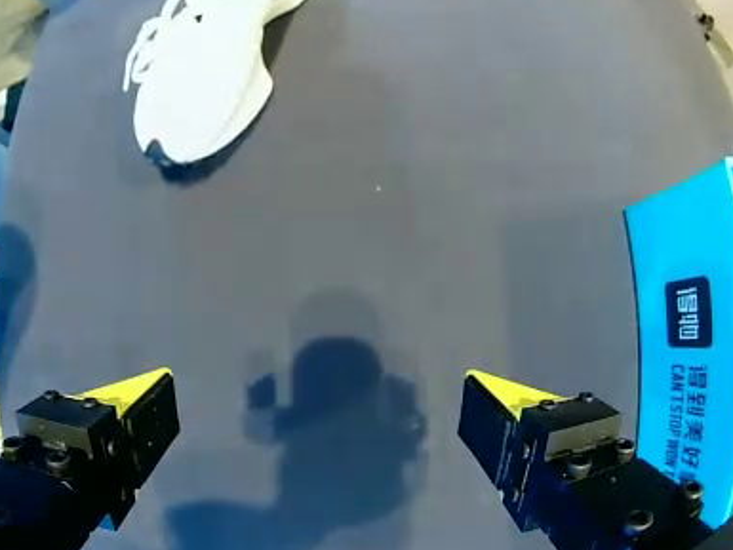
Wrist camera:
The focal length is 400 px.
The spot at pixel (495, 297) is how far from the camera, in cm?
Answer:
Around 31.6 centimeters
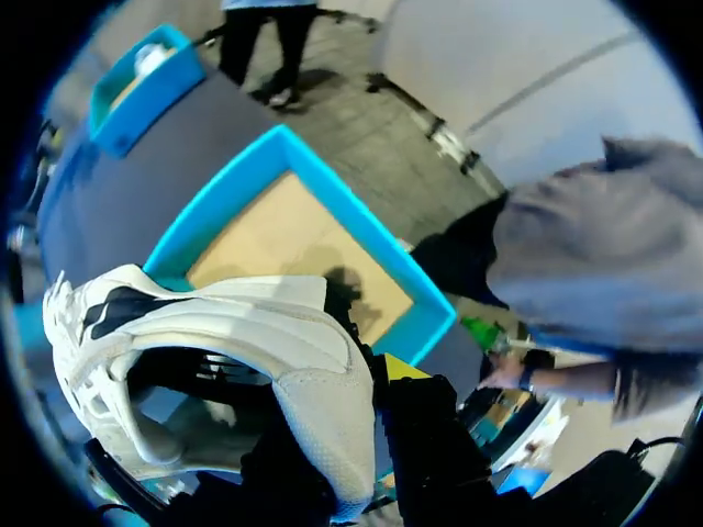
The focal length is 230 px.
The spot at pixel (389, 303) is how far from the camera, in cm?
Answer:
Around 43.6 centimeters
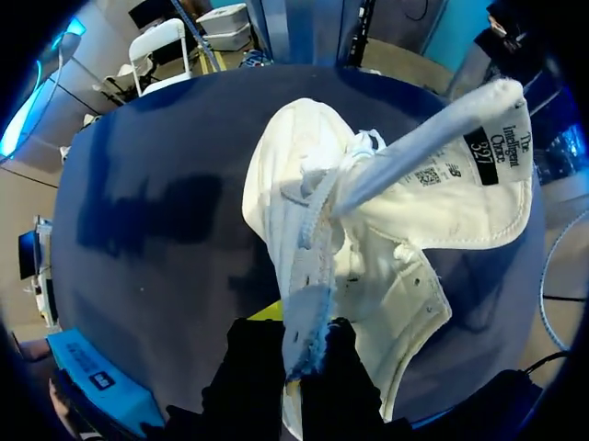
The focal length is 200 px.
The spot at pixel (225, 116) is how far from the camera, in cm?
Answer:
Around 24.8 centimeters
